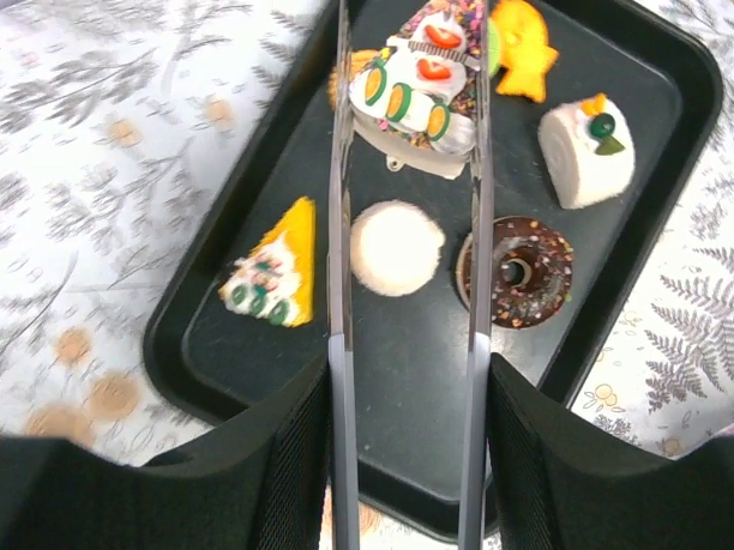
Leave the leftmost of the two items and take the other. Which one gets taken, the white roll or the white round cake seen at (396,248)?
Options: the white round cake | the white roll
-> the white roll
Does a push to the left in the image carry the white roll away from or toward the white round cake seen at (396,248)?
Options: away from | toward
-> toward
